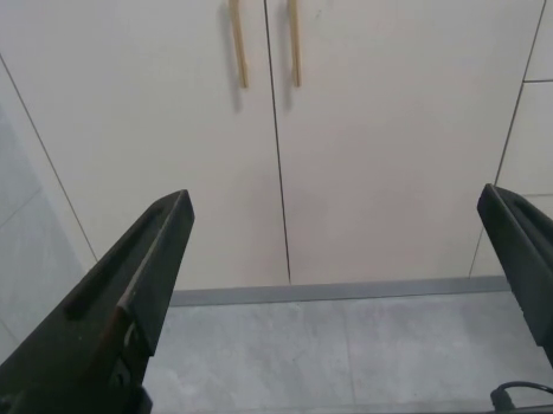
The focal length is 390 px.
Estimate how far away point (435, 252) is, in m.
0.83
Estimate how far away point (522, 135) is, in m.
0.67
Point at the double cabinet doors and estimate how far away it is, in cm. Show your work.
Pixel: (269, 141)
Opposite edges: (44, 144), (502, 144)
Size in the image = 502 - 44 = 458 px
Actual size ~ 77.4 cm
Distance = focal length * actual size / size in the image = 390 * 77.4 / 458 = 65.9 cm
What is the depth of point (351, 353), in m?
0.86
